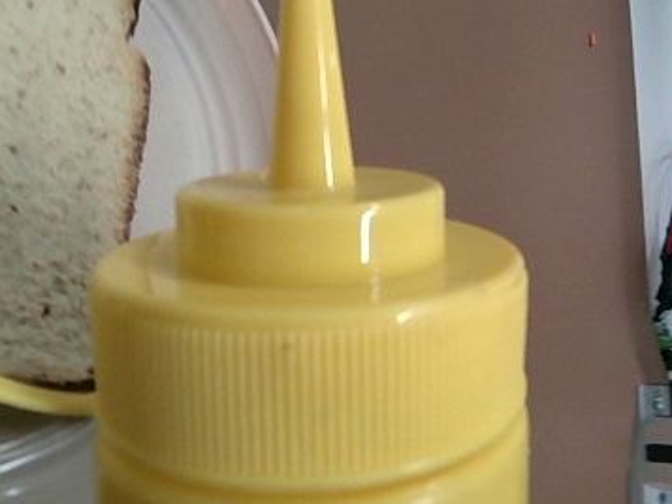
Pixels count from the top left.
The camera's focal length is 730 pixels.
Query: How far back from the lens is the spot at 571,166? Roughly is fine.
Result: 413 mm.
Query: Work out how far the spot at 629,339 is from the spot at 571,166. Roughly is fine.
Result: 113 mm.
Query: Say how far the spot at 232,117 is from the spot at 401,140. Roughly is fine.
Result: 99 mm.
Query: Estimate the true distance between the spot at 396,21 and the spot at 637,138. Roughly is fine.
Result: 242 mm.
